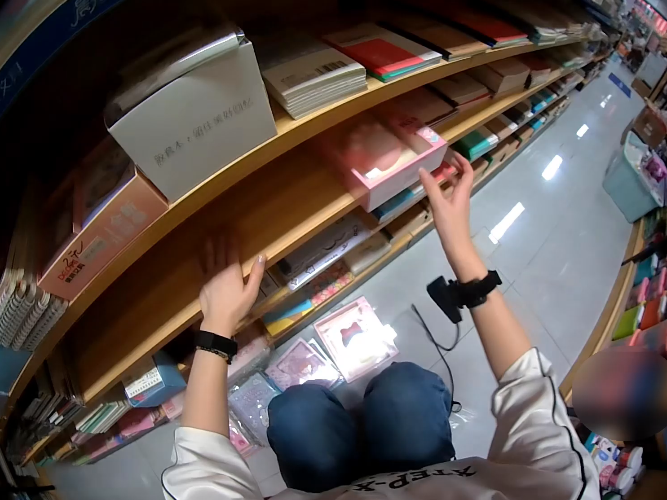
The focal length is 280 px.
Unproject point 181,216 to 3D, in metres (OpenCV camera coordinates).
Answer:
(-0.141, -0.031, 0.228)

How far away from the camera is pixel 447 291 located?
0.363 metres

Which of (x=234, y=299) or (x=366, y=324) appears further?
(x=366, y=324)

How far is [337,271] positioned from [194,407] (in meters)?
0.549

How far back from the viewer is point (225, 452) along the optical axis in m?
0.241

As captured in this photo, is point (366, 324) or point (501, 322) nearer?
point (501, 322)

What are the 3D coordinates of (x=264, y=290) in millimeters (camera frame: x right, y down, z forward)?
(-139, 81, 543)

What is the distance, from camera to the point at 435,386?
41.0 cm

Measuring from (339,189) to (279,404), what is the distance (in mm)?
437

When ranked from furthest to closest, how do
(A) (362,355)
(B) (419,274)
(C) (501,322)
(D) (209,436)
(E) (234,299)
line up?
1. (B) (419,274)
2. (A) (362,355)
3. (E) (234,299)
4. (C) (501,322)
5. (D) (209,436)

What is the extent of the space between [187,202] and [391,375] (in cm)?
40.8

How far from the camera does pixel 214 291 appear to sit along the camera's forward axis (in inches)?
14.21

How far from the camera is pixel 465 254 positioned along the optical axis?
0.321 m

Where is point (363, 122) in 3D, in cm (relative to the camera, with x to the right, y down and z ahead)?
(4.9, -21.5, 42.8)

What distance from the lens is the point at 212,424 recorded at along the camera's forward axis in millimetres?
265

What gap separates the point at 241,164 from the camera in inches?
9.21

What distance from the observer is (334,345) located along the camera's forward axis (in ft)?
2.428

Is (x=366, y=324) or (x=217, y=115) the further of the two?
(x=366, y=324)

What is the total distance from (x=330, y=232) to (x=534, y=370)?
0.466 metres

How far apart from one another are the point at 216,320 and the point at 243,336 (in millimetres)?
407

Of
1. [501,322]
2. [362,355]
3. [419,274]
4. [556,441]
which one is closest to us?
[556,441]

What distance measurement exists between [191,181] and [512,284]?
1015mm

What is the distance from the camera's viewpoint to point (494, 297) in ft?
0.999
